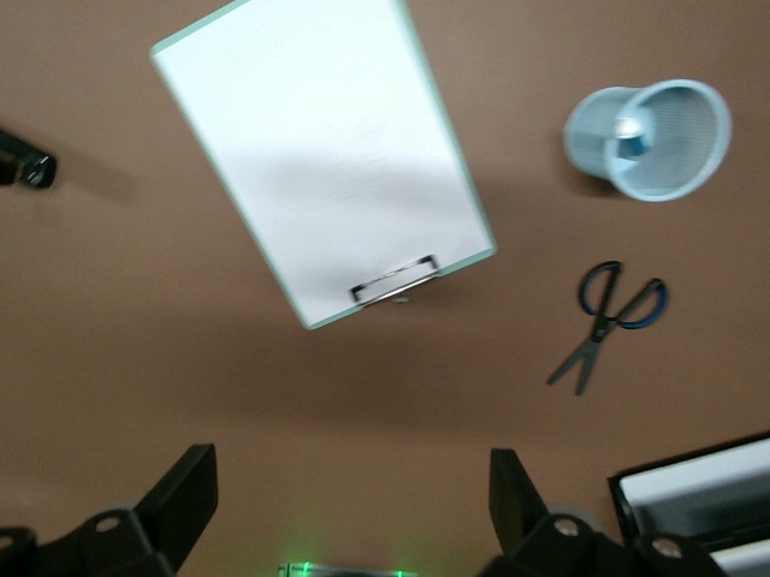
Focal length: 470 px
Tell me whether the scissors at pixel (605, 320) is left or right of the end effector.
Right.
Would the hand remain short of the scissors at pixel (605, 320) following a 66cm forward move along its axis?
No.
